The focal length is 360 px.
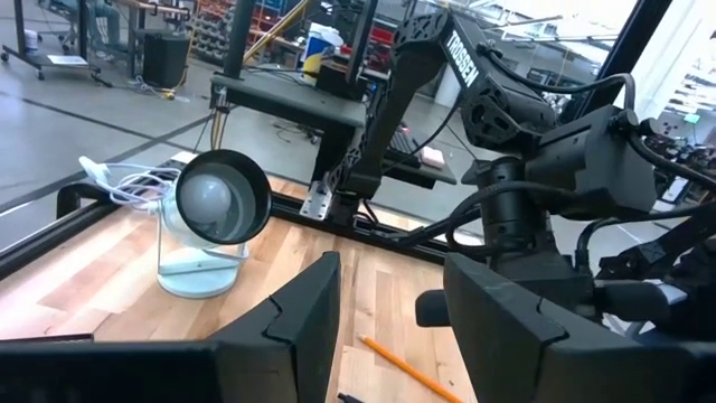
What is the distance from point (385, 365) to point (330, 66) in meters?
0.919

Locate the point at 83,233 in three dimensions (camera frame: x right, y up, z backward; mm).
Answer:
(-407, -43, -524)

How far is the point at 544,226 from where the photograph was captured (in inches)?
11.63

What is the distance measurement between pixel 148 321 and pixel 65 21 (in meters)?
4.278

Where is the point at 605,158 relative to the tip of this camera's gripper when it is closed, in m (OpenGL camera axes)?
(0.156, 0.050, -0.134)

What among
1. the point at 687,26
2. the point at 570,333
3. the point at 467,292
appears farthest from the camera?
the point at 687,26

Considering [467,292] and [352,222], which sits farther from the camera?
[352,222]

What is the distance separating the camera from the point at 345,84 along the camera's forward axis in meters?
1.124

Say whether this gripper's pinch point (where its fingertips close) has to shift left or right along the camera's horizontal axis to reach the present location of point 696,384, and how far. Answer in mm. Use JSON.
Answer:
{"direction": "right", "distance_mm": 23}

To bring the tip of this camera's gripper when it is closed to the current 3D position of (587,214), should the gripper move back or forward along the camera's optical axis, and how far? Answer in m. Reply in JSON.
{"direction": "forward", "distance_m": 0.153}

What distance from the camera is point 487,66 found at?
0.348 metres

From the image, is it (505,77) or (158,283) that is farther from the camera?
(158,283)

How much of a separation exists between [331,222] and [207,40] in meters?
3.645

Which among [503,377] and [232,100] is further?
[232,100]

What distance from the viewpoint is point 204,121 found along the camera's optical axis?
3.139 metres

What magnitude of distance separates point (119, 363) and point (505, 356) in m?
0.064

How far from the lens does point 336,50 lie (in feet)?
3.835

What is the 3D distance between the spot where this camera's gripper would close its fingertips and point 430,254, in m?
0.680

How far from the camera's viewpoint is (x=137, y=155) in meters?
2.331

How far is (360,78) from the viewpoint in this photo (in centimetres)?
110.4

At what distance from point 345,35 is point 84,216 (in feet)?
3.115

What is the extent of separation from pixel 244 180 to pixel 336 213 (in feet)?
1.098

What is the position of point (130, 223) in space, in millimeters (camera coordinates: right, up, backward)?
(-372, -31, -577)

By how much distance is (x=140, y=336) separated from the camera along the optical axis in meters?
0.416

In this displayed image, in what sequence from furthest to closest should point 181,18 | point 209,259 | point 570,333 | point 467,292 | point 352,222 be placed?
point 181,18
point 352,222
point 209,259
point 467,292
point 570,333

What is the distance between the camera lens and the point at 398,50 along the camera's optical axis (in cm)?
52.5

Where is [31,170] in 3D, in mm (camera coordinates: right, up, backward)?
(-1744, 177, -1891)
